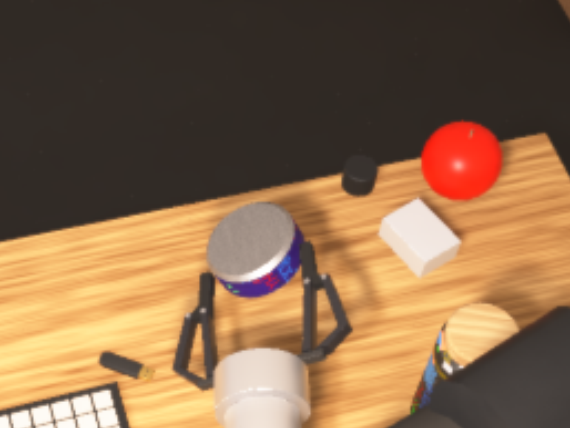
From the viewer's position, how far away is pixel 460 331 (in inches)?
34.97

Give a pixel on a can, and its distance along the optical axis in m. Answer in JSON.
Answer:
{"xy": [256, 249], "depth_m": 0.952}

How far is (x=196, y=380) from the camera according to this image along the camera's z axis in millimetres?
909

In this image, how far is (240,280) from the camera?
0.94 metres

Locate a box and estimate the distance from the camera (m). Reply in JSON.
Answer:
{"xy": [420, 238], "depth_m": 1.092}

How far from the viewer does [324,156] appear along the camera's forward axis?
7.181 ft

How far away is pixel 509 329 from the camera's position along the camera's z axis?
2.930 feet

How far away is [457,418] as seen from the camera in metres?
0.69
